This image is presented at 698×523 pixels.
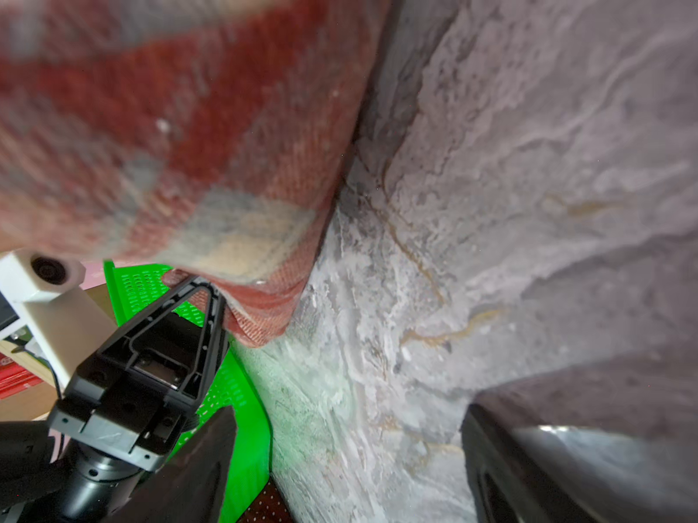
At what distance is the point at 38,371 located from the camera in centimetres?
40.5

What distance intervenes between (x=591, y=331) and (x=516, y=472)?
3.4cm

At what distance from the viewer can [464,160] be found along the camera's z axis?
0.246 feet

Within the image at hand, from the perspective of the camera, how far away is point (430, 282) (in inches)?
3.75

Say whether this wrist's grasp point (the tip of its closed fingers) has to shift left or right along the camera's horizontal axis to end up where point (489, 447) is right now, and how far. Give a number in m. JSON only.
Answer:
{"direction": "right", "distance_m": 0.038}

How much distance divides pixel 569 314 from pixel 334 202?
3.32 inches

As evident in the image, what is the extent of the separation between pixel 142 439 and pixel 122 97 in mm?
209

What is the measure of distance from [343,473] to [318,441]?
0.030 m

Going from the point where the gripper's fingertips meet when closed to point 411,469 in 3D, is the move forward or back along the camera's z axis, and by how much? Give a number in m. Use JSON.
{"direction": "forward", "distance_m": 0.042}

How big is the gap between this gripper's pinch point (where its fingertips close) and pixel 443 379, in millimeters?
36

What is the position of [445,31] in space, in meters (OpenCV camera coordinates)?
(0.023, -0.051, 0.069)

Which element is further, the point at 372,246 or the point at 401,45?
the point at 372,246

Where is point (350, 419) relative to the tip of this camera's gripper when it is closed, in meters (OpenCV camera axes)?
(0.002, 0.036, 0.076)

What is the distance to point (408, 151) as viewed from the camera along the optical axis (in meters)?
0.087

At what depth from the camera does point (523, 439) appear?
0.285 ft

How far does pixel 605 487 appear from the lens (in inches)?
2.88

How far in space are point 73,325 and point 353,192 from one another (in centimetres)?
23.1

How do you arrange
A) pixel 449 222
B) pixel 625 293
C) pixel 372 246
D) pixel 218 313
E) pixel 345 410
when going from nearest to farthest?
pixel 625 293, pixel 449 222, pixel 372 246, pixel 345 410, pixel 218 313

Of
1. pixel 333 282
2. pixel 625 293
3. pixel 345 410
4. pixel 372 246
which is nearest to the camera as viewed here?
pixel 625 293

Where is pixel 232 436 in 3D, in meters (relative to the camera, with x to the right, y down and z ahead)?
(-0.038, 0.053, 0.095)

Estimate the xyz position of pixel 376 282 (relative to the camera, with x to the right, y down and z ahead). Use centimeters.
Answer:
(1.1, 0.7, 11.6)

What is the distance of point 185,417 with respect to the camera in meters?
0.206

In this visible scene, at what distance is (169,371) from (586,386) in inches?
8.88

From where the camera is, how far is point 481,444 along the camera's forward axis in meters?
0.084

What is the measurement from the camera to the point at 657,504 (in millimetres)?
66

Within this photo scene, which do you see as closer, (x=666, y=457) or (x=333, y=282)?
(x=666, y=457)
